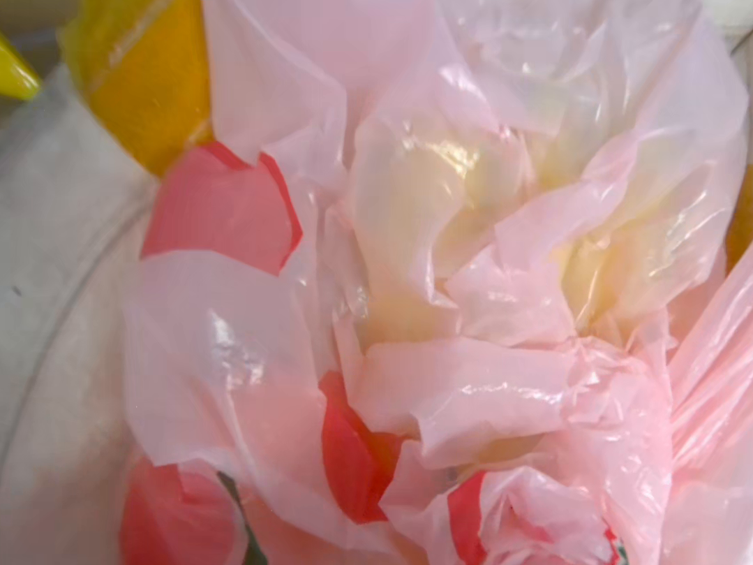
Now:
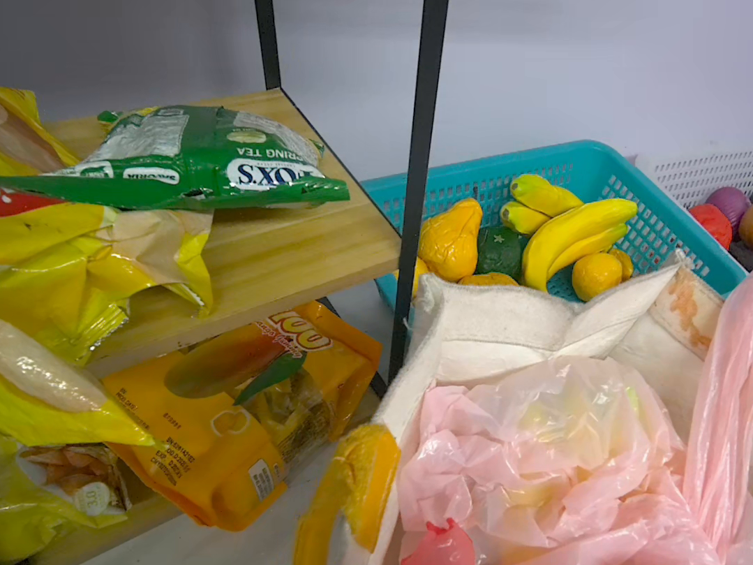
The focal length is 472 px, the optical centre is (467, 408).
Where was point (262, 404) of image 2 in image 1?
hidden
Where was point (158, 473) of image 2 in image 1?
hidden
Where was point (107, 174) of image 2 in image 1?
out of view
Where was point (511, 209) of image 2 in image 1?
out of view
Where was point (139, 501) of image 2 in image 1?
hidden
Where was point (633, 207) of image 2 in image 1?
out of view
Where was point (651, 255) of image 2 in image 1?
out of view
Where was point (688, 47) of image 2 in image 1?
out of view
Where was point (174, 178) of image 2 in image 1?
out of view
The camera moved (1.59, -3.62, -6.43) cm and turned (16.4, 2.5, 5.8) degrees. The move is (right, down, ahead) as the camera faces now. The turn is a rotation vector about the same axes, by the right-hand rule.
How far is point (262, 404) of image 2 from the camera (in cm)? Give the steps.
In image 1: hidden, so can't triangulate
Depth ≈ 34.5 cm
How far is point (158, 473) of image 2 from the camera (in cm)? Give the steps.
In image 1: hidden, so can't triangulate
Depth ≈ 32.8 cm
